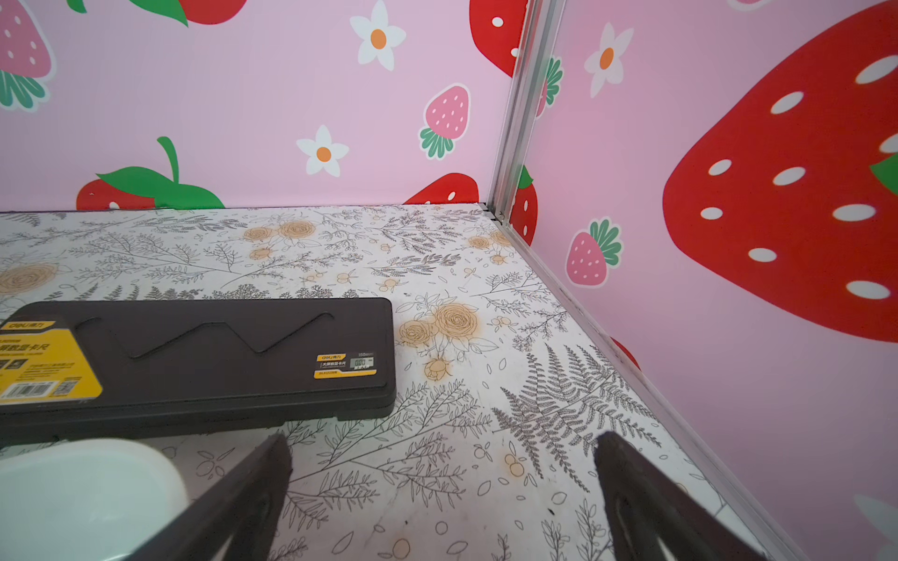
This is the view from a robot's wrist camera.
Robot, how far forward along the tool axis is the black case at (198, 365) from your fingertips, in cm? Around 9.0 centimetres.
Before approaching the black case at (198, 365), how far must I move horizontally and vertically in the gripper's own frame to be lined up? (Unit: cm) 15.1 centimetres to the left, then 4.9 centimetres down.
